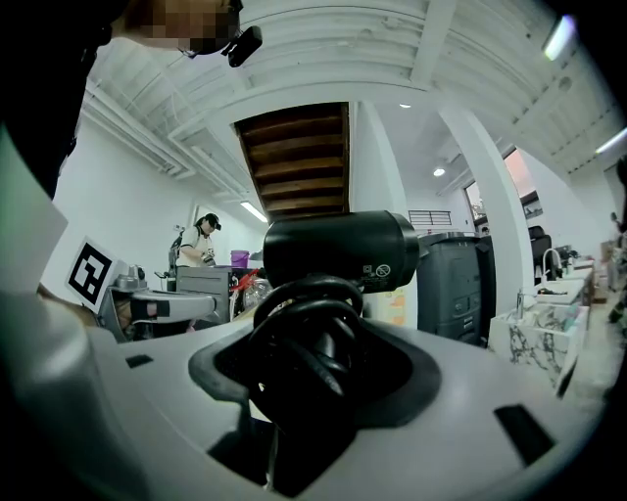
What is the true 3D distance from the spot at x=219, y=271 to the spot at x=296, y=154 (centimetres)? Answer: 156.3 cm
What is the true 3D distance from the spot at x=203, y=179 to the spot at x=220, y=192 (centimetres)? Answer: 42.1 cm
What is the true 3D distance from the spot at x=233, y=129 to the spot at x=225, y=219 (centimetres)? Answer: 207.6 cm
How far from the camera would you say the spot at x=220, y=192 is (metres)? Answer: 2.515 m
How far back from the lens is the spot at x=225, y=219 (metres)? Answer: 2.925 m
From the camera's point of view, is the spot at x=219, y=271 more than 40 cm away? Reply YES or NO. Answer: YES
